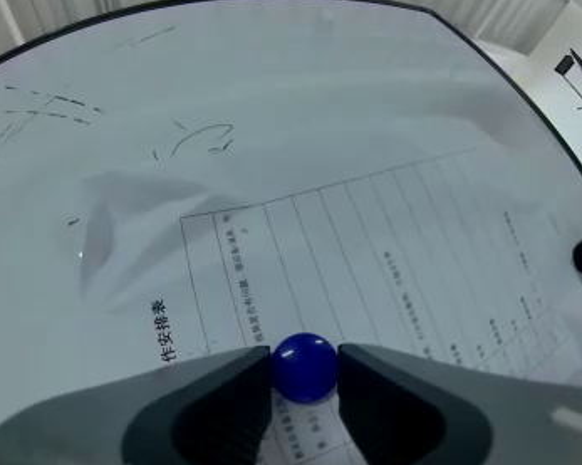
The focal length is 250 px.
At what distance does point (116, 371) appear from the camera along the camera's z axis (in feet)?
0.322

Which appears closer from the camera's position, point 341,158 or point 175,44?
point 341,158

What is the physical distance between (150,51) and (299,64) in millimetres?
142

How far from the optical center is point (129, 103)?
6.21 inches

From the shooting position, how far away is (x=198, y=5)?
227 mm

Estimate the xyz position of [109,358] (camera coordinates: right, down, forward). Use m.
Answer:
(-0.085, 0.061, 0.100)

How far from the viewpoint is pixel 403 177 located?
16.2 centimetres

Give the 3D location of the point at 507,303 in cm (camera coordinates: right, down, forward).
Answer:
(14.2, 4.9, 13.6)

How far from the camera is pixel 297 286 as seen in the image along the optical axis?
126mm

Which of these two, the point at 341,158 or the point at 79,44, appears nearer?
the point at 341,158

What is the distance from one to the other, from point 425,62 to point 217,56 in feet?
0.766

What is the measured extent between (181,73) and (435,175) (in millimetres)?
216

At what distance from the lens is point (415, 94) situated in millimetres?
206

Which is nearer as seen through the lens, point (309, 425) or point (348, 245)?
point (309, 425)

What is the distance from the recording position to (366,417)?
0.077 meters

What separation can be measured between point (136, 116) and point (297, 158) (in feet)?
0.395

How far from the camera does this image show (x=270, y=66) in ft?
0.629
